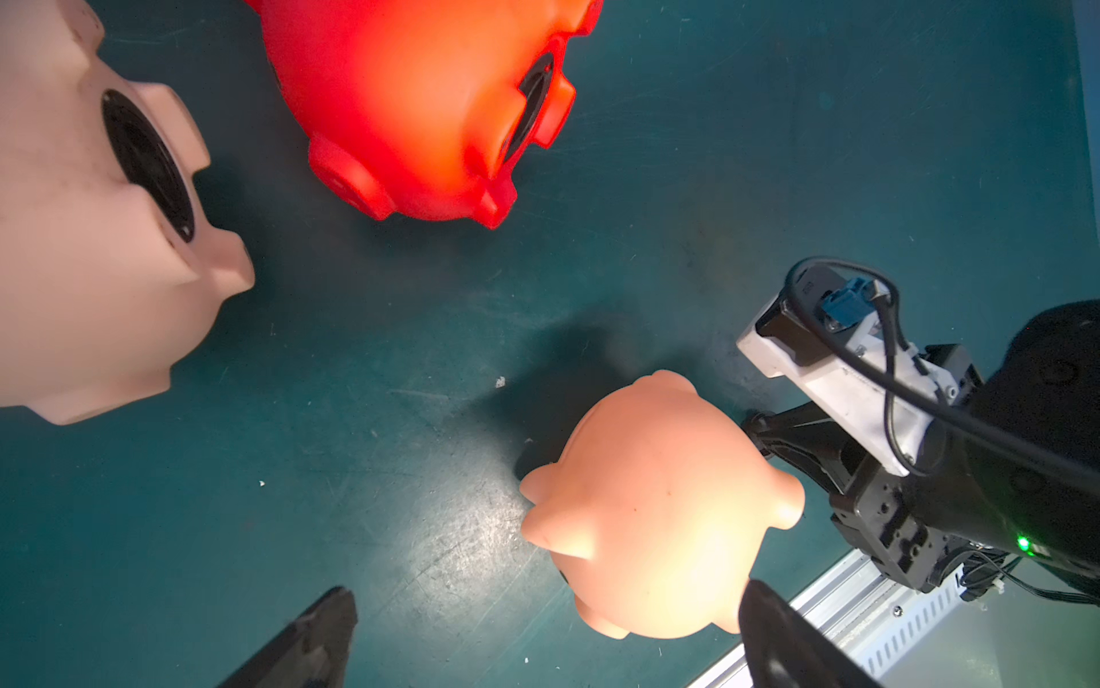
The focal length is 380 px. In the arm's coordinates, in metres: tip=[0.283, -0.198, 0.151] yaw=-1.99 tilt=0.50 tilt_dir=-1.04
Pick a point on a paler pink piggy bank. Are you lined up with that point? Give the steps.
Paler pink piggy bank: at (659, 500)
Going straight down, the gripper lands at: (475, 430)
Error right in the picture ≈ 0.059 m
Error up in the picture ≈ -0.008 m
Picture right, in the arm's axes = (cos(yaw), sin(yaw)) = (cos(-1.99), sin(-1.99)) = (-0.407, -0.913)
Picture up, in the arm's axes = (-sin(yaw), cos(yaw)) = (0.913, -0.407)
Move = error right × picture right + error up × picture up = 0.059 × (-0.407, -0.913) + (-0.008) × (0.913, -0.407) = (-0.031, -0.051) m
New position = tip + move = (0.283, -0.198) + (-0.031, -0.051) = (0.252, -0.249) m
Distance to move = √((-0.031)² + (-0.051)²) = 0.060 m
Lined up (within 0.02 m)? 0.060 ≥ 0.02, so no
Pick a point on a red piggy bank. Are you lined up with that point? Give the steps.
Red piggy bank: at (421, 87)
Going straight down, the gripper lands at: (475, 430)
Error right in the picture ≈ -0.026 m
Error up in the picture ≈ 0.125 m
Picture right, in the arm's axes = (cos(yaw), sin(yaw)) = (cos(-1.99), sin(-1.99)) = (-0.407, -0.913)
Picture up, in the arm's axes = (-sin(yaw), cos(yaw)) = (0.913, -0.407)
Move = error right × picture right + error up × picture up = -0.026 × (-0.407, -0.913) + 0.125 × (0.913, -0.407) = (0.125, -0.027) m
New position = tip + move = (0.283, -0.198) + (0.125, -0.027) = (0.408, -0.225) m
Distance to move = √(0.125² + (-0.027)²) = 0.128 m
Lined up (within 0.02 m)? 0.128 ≥ 0.02, so no
